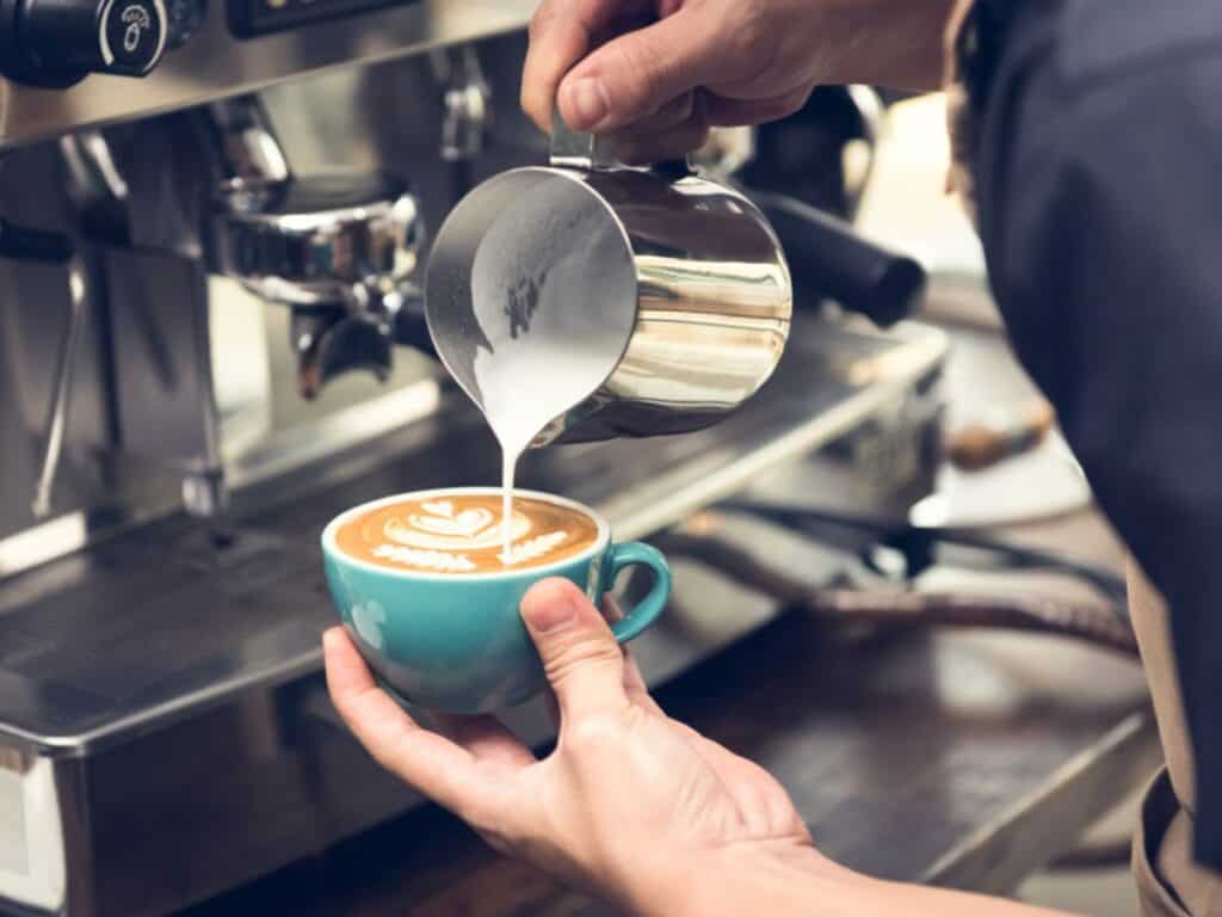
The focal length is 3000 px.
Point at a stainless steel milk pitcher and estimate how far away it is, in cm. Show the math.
Location: (612, 290)
Opposite edges: (433, 250), (788, 330)
Apparent size = √((788 − 433)² + (330 − 250)²) = 364 px
Real size ≈ 12.2 cm
Depth = focal length × real size ÷ apparent size = 3000 × 12.2 ÷ 364 = 100.5 cm
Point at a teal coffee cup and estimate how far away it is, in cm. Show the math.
Location: (469, 610)
Opposite edges: (345, 627), (670, 586)
Apparent size = √((670 − 345)² + (627 − 586)²) = 328 px
Real size ≈ 10.5 cm
Depth = focal length × real size ÷ apparent size = 3000 × 10.5 ÷ 328 = 96.0 cm
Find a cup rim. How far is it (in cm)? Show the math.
Location: (463, 492)
Opposite edges: (321, 536), (610, 530)
Apparent size = √((610 − 321)² + (536 − 530)²) = 289 px
Real size ≈ 9.5 cm
Depth = focal length × real size ÷ apparent size = 3000 × 9.5 ÷ 289 = 98.6 cm
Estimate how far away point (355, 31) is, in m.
1.143
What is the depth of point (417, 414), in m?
1.351
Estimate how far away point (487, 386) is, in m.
1.019
